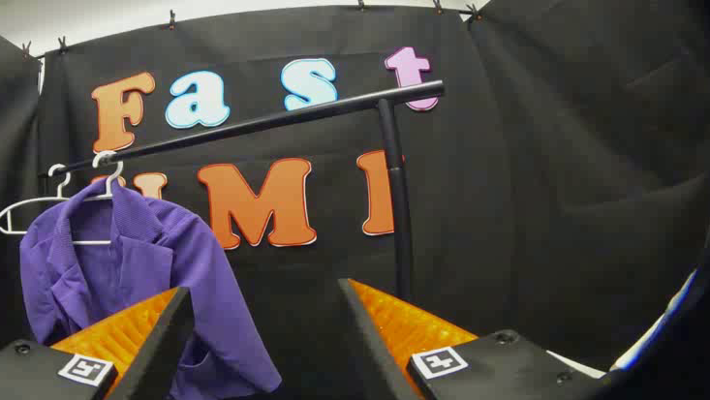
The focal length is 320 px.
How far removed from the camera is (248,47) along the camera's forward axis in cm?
103.3

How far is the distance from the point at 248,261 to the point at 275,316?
0.777ft

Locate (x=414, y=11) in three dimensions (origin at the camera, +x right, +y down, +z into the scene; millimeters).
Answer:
(353, -951, 1188)

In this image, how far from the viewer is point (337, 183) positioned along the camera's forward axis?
1015mm

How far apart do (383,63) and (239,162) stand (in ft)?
2.32

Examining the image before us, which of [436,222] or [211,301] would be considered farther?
[436,222]

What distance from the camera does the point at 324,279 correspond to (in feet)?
3.23

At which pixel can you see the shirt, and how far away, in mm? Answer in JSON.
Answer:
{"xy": [138, 283], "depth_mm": 474}

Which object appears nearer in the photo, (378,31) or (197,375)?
(197,375)

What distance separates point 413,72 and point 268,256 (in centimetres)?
94.1

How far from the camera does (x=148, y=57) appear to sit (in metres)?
0.95

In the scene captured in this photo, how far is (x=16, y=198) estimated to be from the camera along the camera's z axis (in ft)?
2.17

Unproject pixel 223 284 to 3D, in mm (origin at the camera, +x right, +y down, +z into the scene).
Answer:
(-245, 198, 554)

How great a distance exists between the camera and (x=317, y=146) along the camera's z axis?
101.3 centimetres

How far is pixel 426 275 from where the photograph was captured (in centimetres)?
104.5

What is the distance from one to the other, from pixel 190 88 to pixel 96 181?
69.5 cm

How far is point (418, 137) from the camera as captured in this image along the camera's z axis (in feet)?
3.57
